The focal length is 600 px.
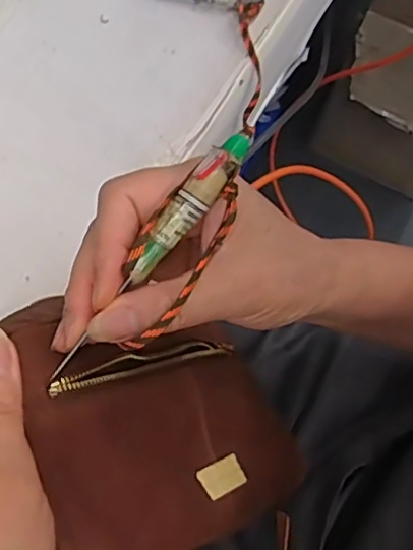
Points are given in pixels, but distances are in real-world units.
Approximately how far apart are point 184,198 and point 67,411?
3.83 inches

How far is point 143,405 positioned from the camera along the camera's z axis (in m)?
0.266

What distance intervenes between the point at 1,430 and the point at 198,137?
0.228 m

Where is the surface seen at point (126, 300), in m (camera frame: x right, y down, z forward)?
(-0.031, 0.010, 0.229)

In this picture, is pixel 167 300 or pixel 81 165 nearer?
pixel 167 300

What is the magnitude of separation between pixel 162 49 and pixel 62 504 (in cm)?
29.0

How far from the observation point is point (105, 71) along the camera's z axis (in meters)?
0.391

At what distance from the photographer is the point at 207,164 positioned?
22.8 centimetres

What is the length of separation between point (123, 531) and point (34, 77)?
283 millimetres

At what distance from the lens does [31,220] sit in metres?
0.350

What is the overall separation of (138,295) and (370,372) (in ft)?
0.929

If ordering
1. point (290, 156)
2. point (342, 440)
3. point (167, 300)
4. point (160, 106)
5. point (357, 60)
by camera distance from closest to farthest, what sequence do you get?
point (167, 300)
point (160, 106)
point (342, 440)
point (357, 60)
point (290, 156)

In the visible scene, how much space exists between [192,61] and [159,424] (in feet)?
0.790

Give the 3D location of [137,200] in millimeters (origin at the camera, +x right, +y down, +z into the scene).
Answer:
(-26, -28, 230)

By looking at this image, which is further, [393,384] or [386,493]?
[393,384]

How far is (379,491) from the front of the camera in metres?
0.345

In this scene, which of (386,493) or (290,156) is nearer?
(386,493)

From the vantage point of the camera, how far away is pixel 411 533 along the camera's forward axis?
0.988 ft

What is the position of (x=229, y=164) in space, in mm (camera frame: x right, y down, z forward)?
(9, -41, 227)

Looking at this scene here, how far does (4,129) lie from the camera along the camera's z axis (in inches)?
14.64

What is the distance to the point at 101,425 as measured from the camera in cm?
24.5

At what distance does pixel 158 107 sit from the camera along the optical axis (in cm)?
37.8

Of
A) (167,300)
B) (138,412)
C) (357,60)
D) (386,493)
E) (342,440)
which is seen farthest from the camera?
(357,60)
